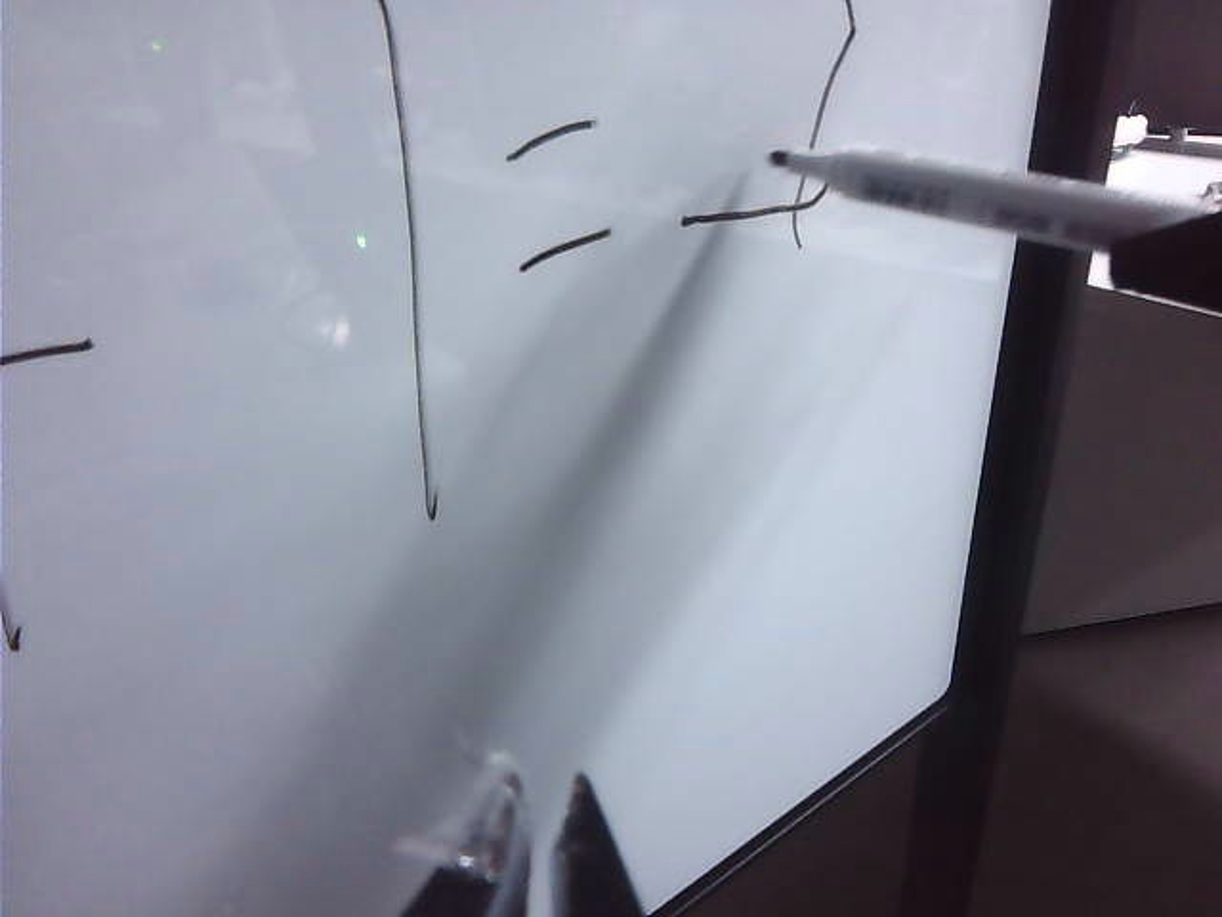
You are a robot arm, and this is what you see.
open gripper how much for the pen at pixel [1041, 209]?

1.3 cm

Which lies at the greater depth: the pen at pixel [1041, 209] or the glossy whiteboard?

the glossy whiteboard

